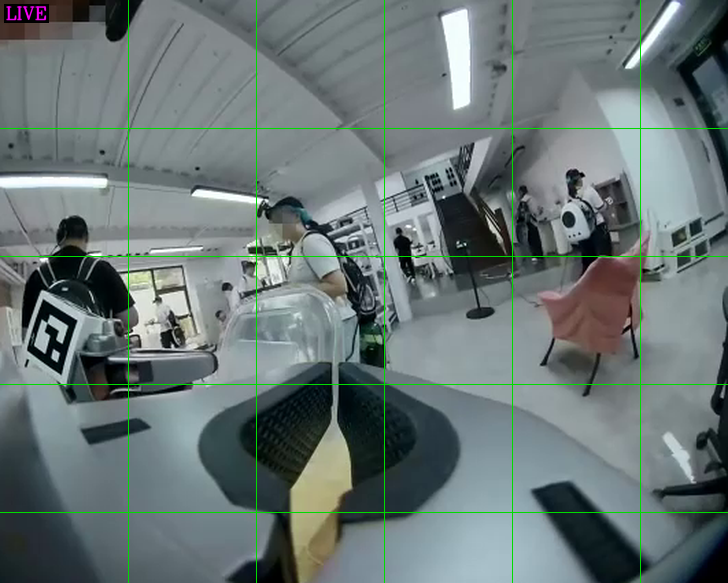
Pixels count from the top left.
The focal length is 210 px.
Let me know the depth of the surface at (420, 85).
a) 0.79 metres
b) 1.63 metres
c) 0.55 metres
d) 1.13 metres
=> b)
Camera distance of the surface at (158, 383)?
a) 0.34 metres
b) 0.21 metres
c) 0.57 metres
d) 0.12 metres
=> d)
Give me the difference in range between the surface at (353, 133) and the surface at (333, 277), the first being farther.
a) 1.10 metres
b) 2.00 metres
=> a)
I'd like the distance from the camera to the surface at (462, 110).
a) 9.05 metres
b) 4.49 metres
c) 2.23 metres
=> c)
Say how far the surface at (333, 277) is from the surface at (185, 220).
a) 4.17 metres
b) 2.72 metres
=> a)
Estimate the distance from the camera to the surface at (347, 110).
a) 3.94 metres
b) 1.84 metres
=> b)
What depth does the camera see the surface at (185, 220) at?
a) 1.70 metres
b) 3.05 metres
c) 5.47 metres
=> b)
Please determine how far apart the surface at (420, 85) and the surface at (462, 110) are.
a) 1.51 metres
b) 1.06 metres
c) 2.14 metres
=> b)
